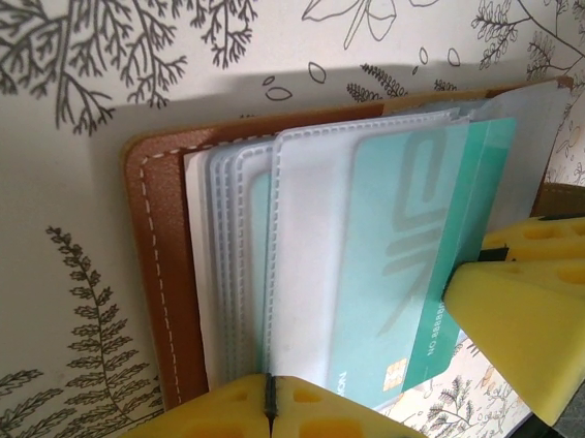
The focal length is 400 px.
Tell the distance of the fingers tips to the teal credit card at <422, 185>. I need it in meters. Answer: 0.061
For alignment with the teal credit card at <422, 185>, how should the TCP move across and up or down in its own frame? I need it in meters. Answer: right by 0.036, up by 0.044
